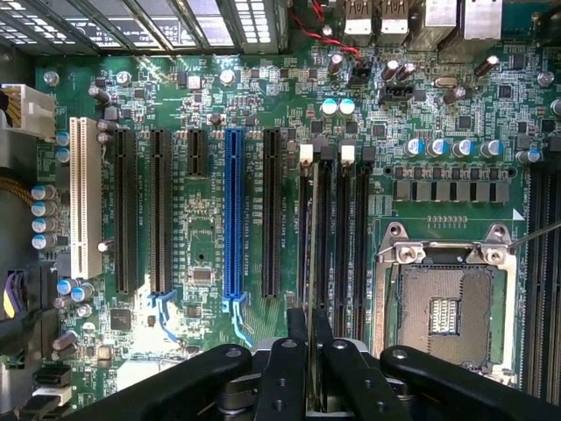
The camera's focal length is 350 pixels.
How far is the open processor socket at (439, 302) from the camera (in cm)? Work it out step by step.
Actual size ≈ 7.7 cm
Edge pixels: (375, 302), (516, 304)
Size in the image = sqrt((516 - 375)^2 + (304 - 302)^2) = 141 px
Depth = focal length * actual size / size in the image = 350 * 7.7 / 141 = 19.1 cm
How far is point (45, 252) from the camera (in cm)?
19.7
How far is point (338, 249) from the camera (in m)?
0.188
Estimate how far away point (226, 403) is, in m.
0.094
